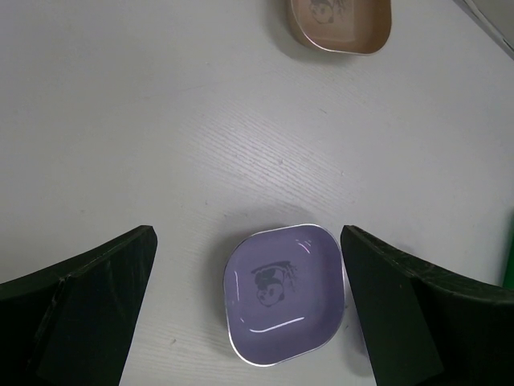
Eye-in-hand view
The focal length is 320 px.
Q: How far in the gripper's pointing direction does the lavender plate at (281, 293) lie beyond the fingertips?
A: Along the gripper's pointing direction, the lavender plate at (281, 293) lies ahead of the fingertips by 62mm.
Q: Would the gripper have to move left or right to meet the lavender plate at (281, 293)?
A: In the photo, the lavender plate at (281, 293) is found to the right of the gripper.
